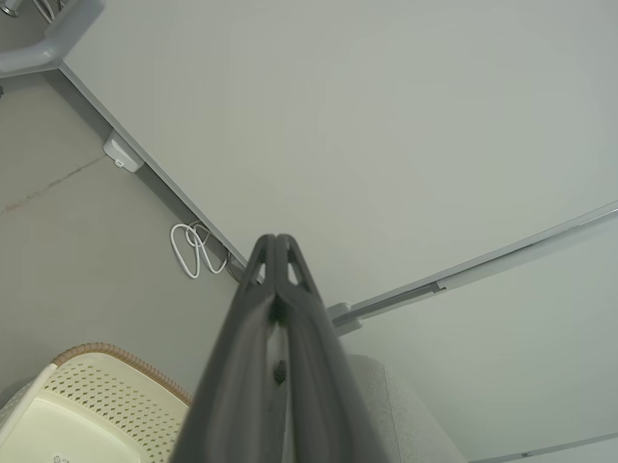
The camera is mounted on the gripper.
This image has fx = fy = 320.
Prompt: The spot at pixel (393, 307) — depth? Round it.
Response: 0.96 m

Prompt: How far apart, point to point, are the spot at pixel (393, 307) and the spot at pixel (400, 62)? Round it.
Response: 0.66 m

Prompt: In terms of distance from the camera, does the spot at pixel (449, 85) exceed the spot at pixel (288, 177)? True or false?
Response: False

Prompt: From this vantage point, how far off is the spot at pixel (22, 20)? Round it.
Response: 0.63 m

